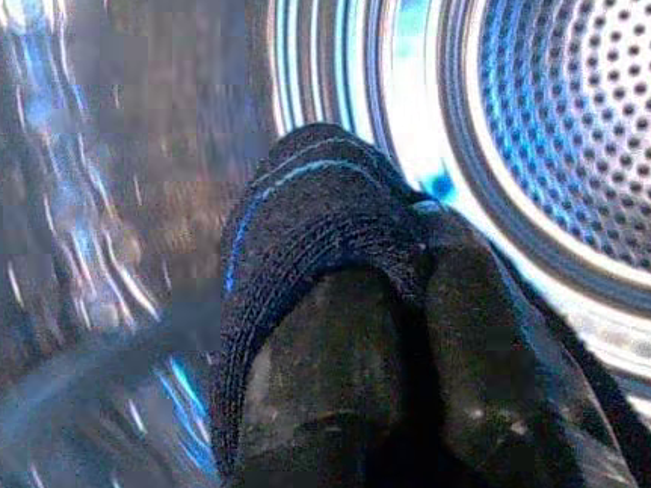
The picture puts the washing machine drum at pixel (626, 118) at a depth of 44.7 cm.
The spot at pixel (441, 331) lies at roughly 6.5 cm from the camera.
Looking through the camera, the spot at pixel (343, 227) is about 7.1 cm away.
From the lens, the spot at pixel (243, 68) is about 49.8 cm away.
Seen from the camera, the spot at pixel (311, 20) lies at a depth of 49.6 cm.
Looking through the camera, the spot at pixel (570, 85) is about 46.2 cm away.
